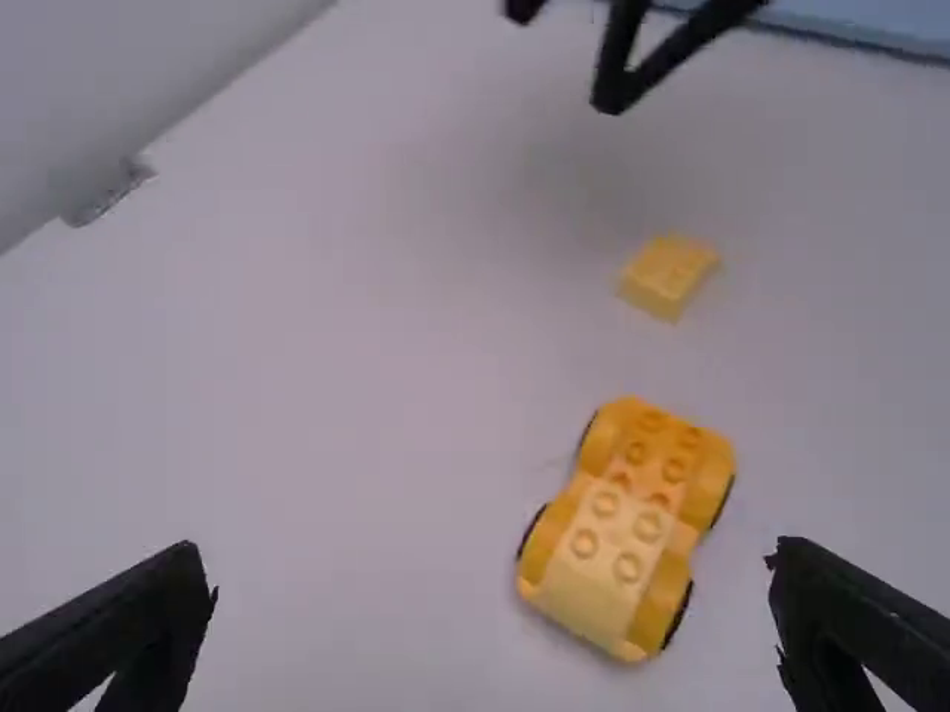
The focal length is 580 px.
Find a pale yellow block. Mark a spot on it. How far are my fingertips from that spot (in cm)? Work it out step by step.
Where the fingertips would meet: pixel (490, 571), depth ≈ 9.5 cm
Pale yellow block: pixel (664, 275), depth ≈ 28.6 cm
Ahead = object depth − fingertip depth = 28.6 − 9.5 = 19.1 cm
Right of the fingertips ≈ 8.7 cm
Down from the fingertips ≈ -7.7 cm
Straight-line distance = √(ahead² + right² + down²) = √(19.1² + 8.7² + (-7.7)²) = 22.4 cm
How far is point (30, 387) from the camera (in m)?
0.32
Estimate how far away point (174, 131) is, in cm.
43.6
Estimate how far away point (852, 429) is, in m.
0.25
